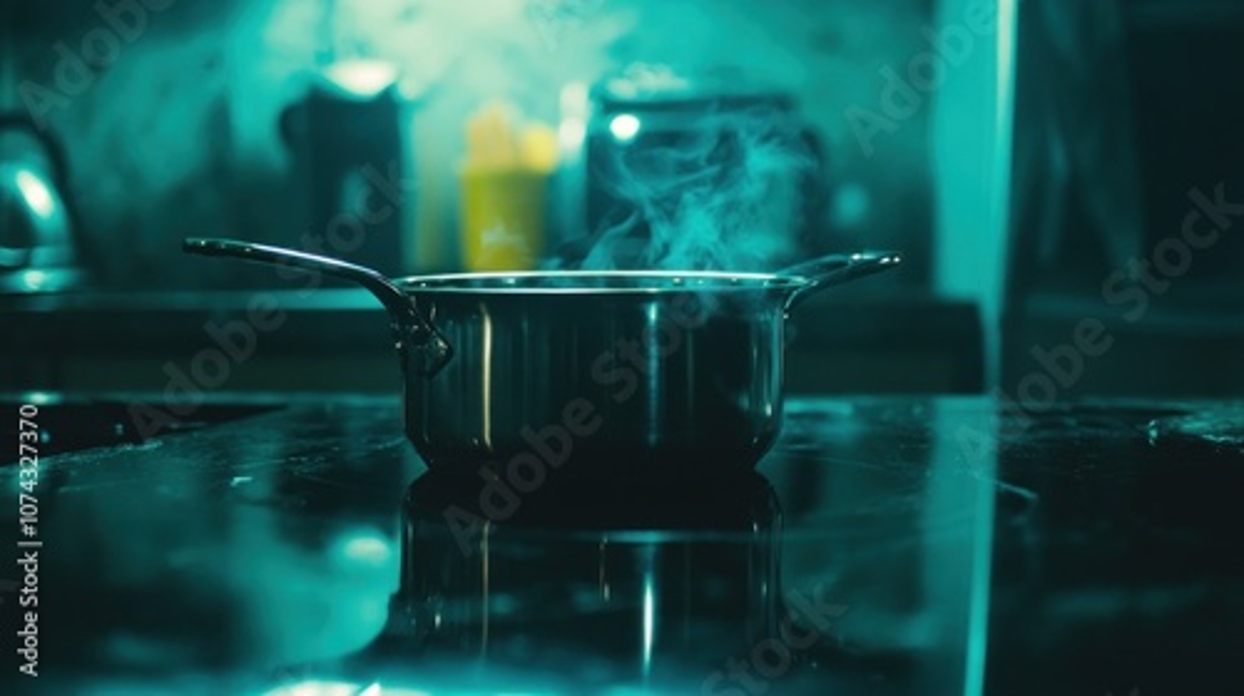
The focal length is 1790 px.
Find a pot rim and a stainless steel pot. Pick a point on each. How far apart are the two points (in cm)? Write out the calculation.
Pot rim: pixel (598, 282), depth ≈ 95.8 cm
Stainless steel pot: pixel (588, 364), depth ≈ 79.6 cm
Gap across the image ≈ 4.2 cm
Depth gap = 95.8 − 79.6 = 16.2 cm
Straight-line distance = √(gap across the image² + depth gap²) = √(4.2² + 16.2²) = 16.7 cm
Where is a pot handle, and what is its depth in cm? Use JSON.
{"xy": [374, 282], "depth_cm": 82.0}
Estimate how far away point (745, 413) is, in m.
0.818
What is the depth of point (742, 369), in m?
0.822
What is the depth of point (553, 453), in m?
0.790
